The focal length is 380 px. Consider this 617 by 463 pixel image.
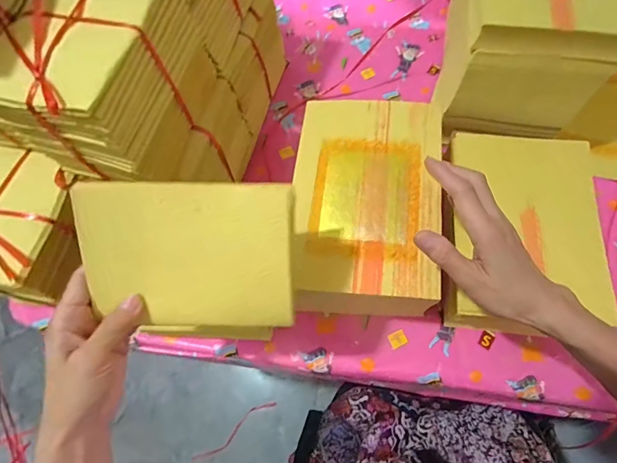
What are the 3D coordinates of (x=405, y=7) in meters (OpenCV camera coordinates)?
(0.174, -0.397, 0.673)

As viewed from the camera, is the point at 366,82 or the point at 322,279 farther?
the point at 366,82

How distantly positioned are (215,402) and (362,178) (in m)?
1.028

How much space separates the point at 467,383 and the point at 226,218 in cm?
33.6

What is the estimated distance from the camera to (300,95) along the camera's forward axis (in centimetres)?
62.5

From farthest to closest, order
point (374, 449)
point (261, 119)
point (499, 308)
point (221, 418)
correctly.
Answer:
point (221, 418) → point (261, 119) → point (374, 449) → point (499, 308)

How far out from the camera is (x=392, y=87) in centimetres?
61.5

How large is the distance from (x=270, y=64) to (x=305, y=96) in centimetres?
7.1

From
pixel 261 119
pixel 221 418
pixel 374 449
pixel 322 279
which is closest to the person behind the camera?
pixel 322 279

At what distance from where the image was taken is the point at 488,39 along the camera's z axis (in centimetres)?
39.9

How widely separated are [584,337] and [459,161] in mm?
263

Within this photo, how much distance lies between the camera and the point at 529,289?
293 mm

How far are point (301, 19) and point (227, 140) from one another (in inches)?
13.37

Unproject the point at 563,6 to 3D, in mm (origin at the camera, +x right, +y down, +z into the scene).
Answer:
(273, -240, 391)

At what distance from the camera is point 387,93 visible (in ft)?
1.995

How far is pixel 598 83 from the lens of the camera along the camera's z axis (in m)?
0.426

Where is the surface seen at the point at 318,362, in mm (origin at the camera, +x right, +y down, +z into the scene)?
(13, 159, 462)

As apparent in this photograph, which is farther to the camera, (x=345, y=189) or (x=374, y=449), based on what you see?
(x=374, y=449)

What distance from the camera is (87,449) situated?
0.296 m

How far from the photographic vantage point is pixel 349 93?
62.5cm

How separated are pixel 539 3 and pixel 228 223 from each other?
400 mm

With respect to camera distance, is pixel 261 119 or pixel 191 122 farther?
pixel 261 119

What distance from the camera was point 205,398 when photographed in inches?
46.82
